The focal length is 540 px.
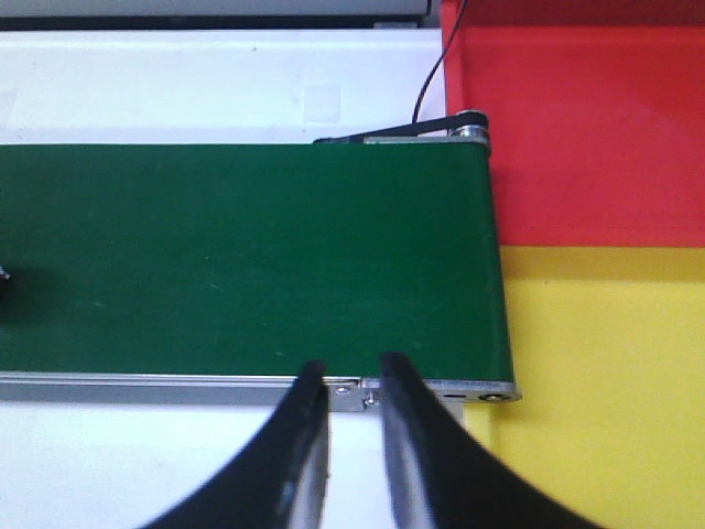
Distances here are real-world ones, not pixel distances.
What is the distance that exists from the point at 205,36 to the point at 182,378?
337 millimetres

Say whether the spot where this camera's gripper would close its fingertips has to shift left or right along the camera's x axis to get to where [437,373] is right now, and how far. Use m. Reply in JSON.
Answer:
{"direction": "right", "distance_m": 0.042}

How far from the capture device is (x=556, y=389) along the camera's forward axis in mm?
333

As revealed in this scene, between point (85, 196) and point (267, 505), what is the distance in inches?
12.36

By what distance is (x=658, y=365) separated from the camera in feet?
1.104

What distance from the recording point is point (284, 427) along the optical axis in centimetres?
8.4

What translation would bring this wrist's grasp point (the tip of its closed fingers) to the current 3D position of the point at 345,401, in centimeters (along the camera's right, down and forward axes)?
(-0.5, 5.3, 19.0)

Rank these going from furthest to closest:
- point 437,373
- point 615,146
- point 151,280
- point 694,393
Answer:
1. point 615,146
2. point 694,393
3. point 151,280
4. point 437,373

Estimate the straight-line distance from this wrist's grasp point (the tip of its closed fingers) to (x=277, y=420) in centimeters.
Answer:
3.3

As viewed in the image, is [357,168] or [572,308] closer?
[357,168]

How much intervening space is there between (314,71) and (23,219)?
255mm

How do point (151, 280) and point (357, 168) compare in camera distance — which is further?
point (357, 168)

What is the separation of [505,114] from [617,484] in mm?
272

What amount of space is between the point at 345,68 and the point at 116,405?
316mm

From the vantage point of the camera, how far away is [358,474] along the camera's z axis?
0.319m

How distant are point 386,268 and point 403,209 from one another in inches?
1.54

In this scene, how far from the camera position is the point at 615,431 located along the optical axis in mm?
320

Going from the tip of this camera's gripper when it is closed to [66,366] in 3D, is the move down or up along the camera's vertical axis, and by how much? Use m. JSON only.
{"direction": "down", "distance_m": 0.028}

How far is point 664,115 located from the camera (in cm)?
42.4

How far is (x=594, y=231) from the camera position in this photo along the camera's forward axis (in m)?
0.346

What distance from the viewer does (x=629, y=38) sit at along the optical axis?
1.524ft

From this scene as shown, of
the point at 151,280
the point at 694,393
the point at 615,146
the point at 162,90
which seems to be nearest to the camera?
the point at 151,280

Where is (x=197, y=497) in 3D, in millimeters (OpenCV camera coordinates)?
(-19, 30, 67)

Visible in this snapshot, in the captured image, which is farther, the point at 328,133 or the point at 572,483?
the point at 328,133

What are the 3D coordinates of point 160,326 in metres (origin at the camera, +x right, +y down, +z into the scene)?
(-0.101, 0.040, 0.292)

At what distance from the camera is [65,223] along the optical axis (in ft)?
1.065

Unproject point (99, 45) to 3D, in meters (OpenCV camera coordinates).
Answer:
(-0.225, -0.186, 0.494)
